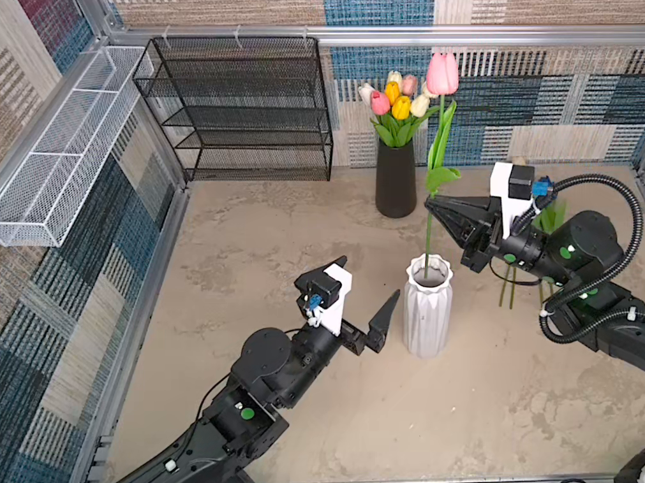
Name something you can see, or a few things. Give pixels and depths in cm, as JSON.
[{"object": "black cylindrical vase", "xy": [395, 187], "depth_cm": 112.4}, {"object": "black wire shelf rack", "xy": [233, 109], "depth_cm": 113.1}, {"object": "white wire mesh basket", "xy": [107, 93], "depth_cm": 89.2}]
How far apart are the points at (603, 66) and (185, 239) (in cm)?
101.6
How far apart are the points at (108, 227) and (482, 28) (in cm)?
85.0
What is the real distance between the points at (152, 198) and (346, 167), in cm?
47.0
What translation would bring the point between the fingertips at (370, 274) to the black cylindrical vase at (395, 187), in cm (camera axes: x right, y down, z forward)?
3.7, -15.2, 42.1
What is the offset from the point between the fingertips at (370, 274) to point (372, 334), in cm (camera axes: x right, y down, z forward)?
0.6, 7.2, -6.2
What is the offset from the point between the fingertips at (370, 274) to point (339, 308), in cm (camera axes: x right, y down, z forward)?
-3.3, 2.9, -10.6
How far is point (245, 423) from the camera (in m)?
0.566
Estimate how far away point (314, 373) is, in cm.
61.9
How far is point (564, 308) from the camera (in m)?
0.592
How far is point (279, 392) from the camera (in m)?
0.573
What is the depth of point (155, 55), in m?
0.949
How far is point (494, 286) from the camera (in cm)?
102.9
